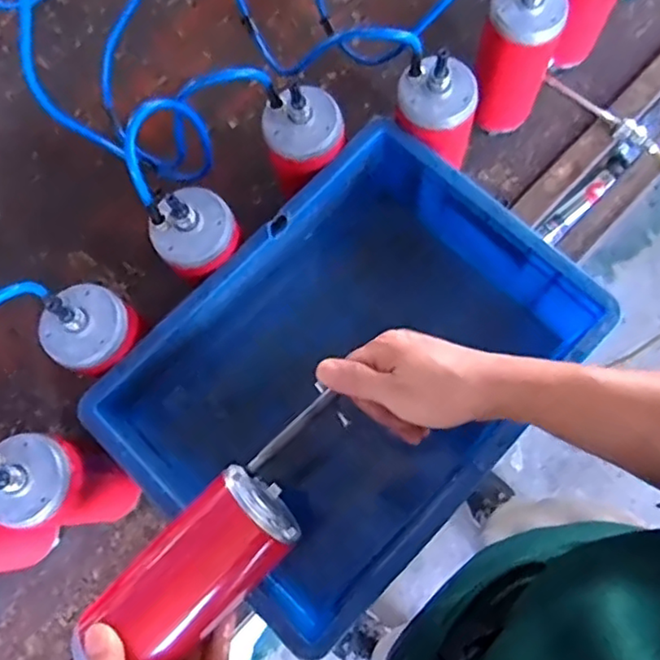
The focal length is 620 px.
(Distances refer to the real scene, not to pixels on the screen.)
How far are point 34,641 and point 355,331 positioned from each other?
453mm

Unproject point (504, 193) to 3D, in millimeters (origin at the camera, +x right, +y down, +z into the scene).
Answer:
(209, -163, 734)

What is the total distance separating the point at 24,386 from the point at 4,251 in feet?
0.562

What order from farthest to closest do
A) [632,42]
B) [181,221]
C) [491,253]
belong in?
1. [632,42]
2. [491,253]
3. [181,221]

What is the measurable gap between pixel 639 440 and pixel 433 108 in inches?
13.63

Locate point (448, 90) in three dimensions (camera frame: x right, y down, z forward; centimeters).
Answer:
(11.0, -22.2, 57.3)

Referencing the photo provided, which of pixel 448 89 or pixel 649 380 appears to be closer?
pixel 649 380

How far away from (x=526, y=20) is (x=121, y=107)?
19.93 inches

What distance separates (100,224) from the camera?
29.73 inches

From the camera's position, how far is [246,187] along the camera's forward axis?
29.95 inches

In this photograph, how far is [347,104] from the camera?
787 mm

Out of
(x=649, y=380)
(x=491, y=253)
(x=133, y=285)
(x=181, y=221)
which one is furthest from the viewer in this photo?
(x=133, y=285)

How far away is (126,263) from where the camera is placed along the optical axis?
2.436 ft

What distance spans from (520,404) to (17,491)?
1.304ft

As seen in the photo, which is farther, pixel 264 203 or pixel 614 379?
pixel 264 203

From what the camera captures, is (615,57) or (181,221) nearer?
(181,221)

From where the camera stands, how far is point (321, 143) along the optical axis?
0.574 meters

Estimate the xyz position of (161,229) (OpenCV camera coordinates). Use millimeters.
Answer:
(-152, -91, 564)

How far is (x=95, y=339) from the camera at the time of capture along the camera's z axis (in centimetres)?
53.8

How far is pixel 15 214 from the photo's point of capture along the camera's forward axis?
770 millimetres

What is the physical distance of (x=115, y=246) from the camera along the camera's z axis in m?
0.749

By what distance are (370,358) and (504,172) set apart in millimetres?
375

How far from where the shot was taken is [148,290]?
28.85 inches
